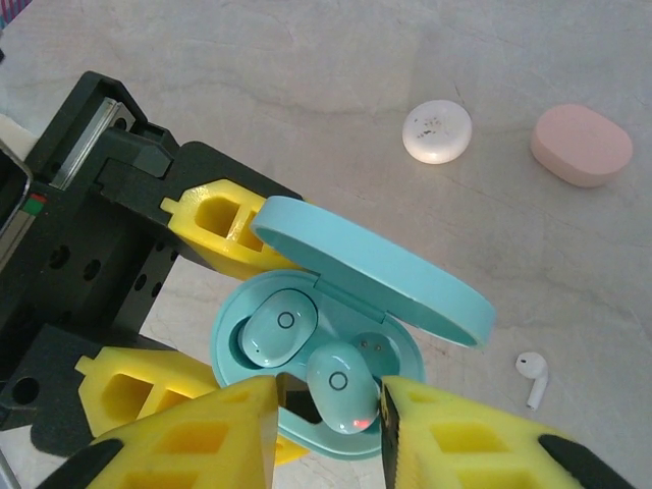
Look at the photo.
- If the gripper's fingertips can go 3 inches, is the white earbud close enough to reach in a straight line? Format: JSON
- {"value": false}
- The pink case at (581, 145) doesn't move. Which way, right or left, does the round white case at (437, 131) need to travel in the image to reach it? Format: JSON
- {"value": "right"}
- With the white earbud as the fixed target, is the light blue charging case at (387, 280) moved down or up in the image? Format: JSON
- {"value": "down"}
